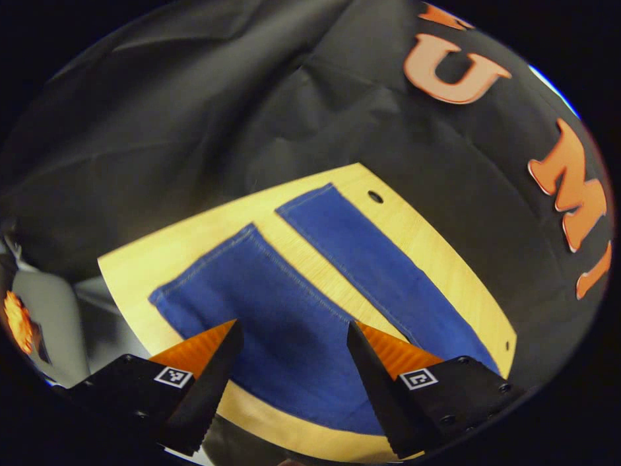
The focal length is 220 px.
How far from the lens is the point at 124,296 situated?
0.173 metres

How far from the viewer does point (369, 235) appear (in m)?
0.494

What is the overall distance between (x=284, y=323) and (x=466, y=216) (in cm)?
72.2

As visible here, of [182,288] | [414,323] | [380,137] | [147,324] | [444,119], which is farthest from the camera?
[380,137]

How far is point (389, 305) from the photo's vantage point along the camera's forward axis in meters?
0.366

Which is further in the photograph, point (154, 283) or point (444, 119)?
point (444, 119)

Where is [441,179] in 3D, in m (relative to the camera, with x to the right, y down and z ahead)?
(0.454, -0.211, 0.609)

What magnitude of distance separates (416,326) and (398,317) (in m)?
0.058

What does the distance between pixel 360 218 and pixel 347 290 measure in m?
0.239

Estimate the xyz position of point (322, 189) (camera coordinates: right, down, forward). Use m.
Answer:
(0.031, -0.126, 0.531)

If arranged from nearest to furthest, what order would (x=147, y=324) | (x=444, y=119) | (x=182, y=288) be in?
(x=147, y=324) < (x=182, y=288) < (x=444, y=119)

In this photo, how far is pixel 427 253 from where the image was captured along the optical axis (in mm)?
593

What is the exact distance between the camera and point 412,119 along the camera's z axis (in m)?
0.549

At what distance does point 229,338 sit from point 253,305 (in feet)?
0.468

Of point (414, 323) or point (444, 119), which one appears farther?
point (444, 119)

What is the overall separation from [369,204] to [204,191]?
0.618 metres

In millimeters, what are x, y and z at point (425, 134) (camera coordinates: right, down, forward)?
(386, -367, 556)

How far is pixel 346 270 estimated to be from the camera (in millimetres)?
379

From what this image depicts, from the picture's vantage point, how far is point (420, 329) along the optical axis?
35.4 cm

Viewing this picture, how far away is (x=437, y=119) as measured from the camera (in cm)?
49.3

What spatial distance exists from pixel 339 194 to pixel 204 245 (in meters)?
0.383

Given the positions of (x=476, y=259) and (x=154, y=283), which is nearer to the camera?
(x=154, y=283)

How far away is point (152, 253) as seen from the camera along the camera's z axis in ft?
0.759
